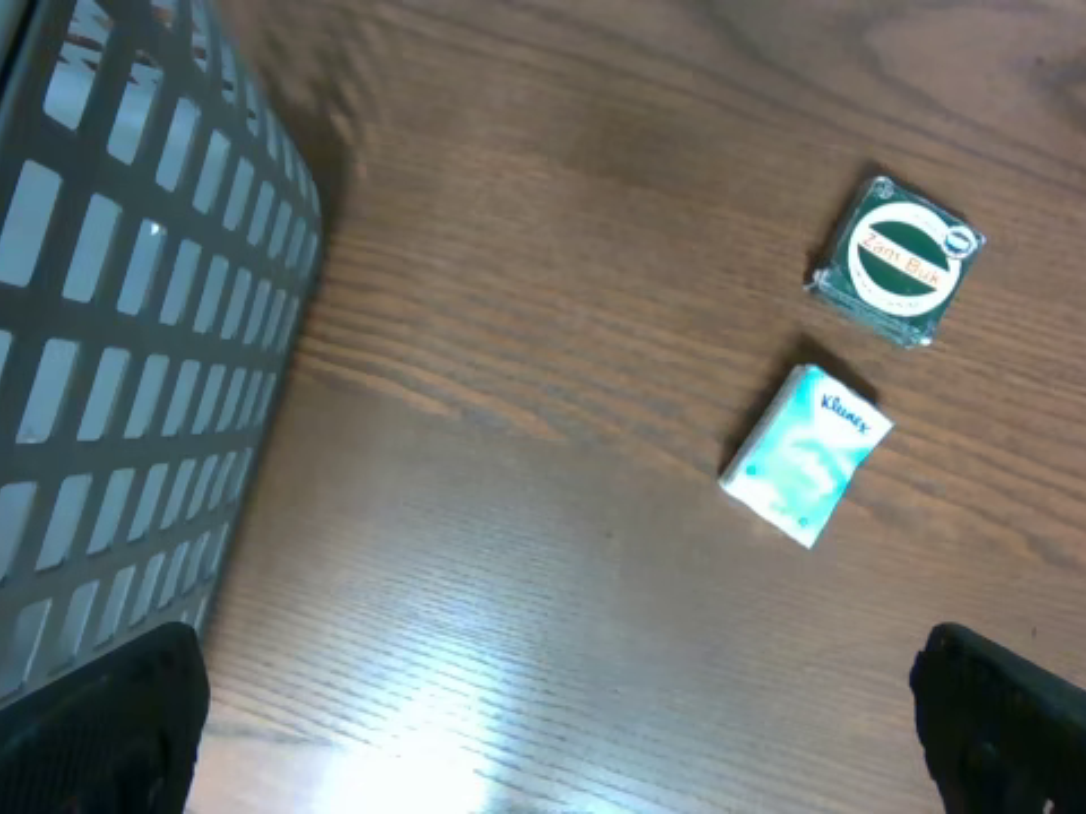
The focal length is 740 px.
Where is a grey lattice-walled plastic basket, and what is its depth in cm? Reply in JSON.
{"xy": [73, 211], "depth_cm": 17.0}
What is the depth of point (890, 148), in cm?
38.5
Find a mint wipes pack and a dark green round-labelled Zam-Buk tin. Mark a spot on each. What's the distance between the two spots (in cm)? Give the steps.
Mint wipes pack: at (822, 428), depth: about 34.8 cm
Dark green round-labelled Zam-Buk tin: at (906, 247), depth: about 35.8 cm
Difference across the image: about 9.9 cm
Depth difference = 35.8 - 34.8 = 1.0 cm
Distance = sqrt(difference across the image^2 + depth difference^2) = sqrt(9.9^2 + 1.0^2) = 10.0 cm
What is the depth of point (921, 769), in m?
0.372
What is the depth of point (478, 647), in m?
0.378
